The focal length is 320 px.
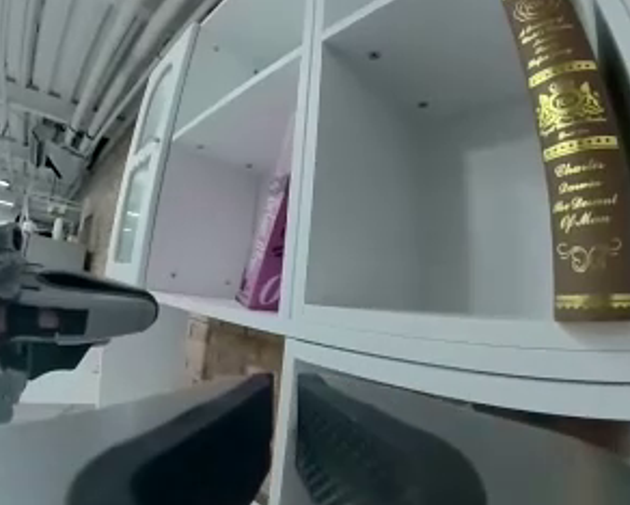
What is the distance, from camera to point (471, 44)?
0.304 meters

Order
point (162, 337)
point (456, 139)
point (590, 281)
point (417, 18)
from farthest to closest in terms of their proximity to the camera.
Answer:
point (162, 337) → point (456, 139) → point (417, 18) → point (590, 281)

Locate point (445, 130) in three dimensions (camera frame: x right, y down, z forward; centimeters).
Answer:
(20.0, -18.1, 45.8)

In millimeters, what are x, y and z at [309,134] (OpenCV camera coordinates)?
(-5, -119, 317)

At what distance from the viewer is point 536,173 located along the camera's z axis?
36.6 cm

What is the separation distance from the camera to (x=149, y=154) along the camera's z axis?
64.3 cm

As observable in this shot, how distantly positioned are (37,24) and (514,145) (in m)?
2.887

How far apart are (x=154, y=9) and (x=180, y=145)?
1.386 metres

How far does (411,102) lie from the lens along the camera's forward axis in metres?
0.427

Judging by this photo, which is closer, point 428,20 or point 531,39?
point 531,39

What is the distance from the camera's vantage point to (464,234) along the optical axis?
16.83 inches

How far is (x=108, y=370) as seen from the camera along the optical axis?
0.749 metres

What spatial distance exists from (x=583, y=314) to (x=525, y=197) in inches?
11.40

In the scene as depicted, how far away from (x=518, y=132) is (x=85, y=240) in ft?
11.038

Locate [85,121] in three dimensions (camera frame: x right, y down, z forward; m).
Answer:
(-1.996, -1.111, 2.301)

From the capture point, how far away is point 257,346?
2.596 feet

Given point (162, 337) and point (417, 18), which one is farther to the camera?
point (162, 337)

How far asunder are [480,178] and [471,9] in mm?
222

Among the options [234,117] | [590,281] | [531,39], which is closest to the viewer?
[590,281]

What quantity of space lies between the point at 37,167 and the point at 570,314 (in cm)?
469.9

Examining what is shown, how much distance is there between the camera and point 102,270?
2015 millimetres

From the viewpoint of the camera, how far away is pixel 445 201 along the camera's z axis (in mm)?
450

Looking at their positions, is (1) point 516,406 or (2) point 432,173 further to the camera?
(2) point 432,173
